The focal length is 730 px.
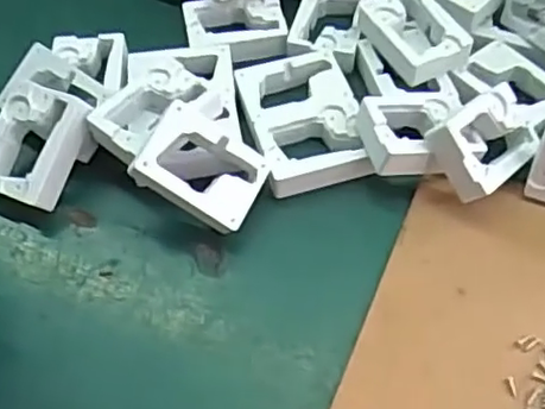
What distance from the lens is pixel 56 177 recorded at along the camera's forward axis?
35.9cm

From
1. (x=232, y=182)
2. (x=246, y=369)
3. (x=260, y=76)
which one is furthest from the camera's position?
(x=260, y=76)

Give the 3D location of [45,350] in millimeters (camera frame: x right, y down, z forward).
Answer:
(-100, 64, 325)

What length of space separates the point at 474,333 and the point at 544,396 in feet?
0.127

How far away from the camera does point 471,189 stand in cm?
33.9

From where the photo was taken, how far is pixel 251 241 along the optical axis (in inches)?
14.03

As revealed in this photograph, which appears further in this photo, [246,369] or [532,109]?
[532,109]

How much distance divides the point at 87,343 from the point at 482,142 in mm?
212

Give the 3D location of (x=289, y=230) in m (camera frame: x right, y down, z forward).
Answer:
(0.008, 0.013, 0.360)

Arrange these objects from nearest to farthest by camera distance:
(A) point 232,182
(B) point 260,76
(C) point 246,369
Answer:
(C) point 246,369 < (A) point 232,182 < (B) point 260,76

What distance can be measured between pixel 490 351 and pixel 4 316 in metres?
0.220

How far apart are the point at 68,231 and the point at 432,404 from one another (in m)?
0.192

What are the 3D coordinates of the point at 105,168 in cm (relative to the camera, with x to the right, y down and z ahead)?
(-8.7, -1.9, 38.4)

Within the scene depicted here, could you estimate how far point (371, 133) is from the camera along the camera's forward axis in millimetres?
354

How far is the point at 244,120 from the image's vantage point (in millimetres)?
385

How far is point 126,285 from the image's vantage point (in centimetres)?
34.0

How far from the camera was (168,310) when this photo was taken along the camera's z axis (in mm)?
330

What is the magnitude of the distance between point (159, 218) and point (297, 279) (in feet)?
0.255

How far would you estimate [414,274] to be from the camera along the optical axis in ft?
1.104

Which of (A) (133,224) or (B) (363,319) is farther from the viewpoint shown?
(A) (133,224)

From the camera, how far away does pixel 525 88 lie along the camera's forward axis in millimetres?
395

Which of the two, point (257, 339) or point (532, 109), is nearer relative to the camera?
point (257, 339)

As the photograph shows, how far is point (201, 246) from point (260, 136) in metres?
0.065
